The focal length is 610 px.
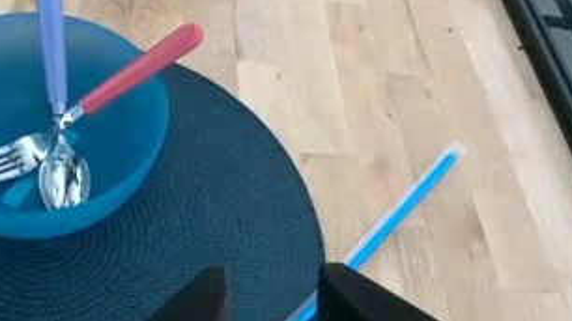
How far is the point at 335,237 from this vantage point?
44.6 cm

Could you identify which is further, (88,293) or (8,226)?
(88,293)

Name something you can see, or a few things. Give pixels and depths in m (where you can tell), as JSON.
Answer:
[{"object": "round blue mat", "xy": [174, 275]}, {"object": "blue bowl", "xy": [27, 125], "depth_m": 0.426}, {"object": "blue straw", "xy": [359, 260]}]

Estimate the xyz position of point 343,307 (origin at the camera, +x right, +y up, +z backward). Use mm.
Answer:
(8, -22, -90)

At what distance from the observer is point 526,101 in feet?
1.951

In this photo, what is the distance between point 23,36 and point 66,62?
36 mm

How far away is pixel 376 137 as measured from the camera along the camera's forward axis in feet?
1.704

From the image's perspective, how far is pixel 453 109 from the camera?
1.852 ft

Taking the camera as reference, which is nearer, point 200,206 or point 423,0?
point 200,206

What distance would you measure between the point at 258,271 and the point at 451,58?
316 mm

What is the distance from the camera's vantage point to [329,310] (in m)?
0.097

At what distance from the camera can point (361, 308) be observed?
0.086 metres

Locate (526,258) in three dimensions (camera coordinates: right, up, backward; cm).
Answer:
(18.0, -7.5, -48.0)

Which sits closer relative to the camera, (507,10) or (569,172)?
(569,172)

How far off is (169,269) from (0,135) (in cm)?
15.9

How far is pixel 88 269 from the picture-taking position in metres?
0.376

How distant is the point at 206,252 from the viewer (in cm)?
40.6

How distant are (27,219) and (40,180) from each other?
0.068 metres
